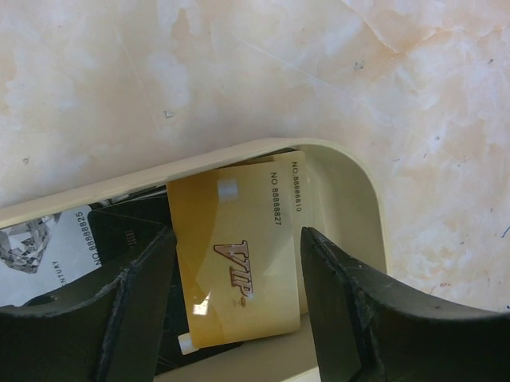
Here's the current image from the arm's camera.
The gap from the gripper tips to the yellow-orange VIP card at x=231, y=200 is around 0.015 m.
